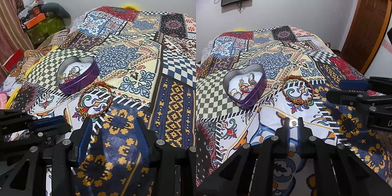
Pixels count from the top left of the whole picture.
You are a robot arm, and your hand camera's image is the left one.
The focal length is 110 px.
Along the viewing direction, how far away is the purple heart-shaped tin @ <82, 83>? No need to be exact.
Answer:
0.24 m
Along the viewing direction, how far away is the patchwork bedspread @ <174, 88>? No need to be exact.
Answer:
0.16 m
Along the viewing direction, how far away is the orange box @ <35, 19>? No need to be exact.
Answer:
1.05 m
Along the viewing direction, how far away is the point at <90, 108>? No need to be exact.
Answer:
0.17 m
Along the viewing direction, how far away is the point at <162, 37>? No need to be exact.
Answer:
0.29 m
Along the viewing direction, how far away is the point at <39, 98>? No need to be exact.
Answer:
0.27 m
